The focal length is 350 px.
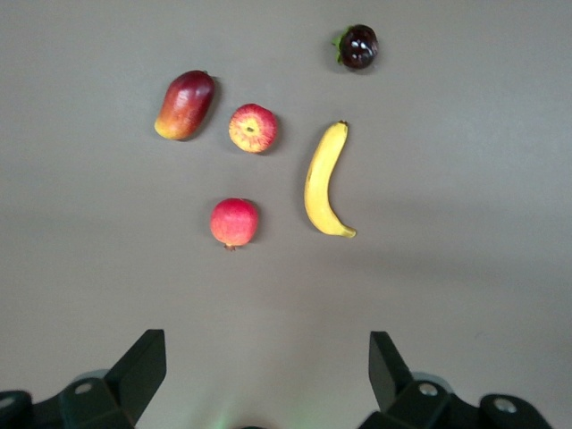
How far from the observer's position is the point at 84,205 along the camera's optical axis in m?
0.622

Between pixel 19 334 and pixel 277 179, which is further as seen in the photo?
pixel 19 334

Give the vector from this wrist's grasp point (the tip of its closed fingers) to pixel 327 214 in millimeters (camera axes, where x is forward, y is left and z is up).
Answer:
(406, -74, 68)

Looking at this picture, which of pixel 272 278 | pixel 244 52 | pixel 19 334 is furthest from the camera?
pixel 19 334

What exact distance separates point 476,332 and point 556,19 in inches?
20.60

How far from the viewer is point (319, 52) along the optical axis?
55.1cm

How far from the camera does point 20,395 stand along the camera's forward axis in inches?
3.92

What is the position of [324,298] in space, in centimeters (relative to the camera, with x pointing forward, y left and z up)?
(63.0, -6.5, -14.6)

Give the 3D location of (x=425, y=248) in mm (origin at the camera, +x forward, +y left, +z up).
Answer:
(601, -238, -53)

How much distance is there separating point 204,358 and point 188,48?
559 mm

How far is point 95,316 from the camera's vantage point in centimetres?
66.4

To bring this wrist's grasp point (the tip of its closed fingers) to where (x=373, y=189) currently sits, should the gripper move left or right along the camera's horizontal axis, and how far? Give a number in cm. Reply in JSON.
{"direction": "right", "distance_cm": 15.3}

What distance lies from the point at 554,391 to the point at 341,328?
41.1 centimetres

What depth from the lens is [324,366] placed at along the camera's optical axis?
65.7 cm

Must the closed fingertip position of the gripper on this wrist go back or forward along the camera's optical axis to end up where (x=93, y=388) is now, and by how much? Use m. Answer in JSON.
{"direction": "back", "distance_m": 0.061}

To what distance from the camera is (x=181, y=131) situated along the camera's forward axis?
0.549 m

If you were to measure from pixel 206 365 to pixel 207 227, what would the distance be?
27.5 centimetres

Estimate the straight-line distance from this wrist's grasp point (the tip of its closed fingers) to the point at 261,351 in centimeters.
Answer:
53.2

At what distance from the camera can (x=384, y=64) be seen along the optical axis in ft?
1.798

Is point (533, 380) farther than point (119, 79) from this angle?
Yes

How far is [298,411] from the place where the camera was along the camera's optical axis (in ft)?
2.229

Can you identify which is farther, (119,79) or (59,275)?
(59,275)

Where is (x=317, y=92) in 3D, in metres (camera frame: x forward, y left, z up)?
(0.563, -0.047, 0.205)

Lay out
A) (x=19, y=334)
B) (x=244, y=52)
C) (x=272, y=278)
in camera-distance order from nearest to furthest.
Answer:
(x=244, y=52)
(x=272, y=278)
(x=19, y=334)

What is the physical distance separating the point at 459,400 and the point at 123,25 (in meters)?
0.667

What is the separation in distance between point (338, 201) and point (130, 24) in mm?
447

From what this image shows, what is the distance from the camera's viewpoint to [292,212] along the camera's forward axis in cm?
60.4
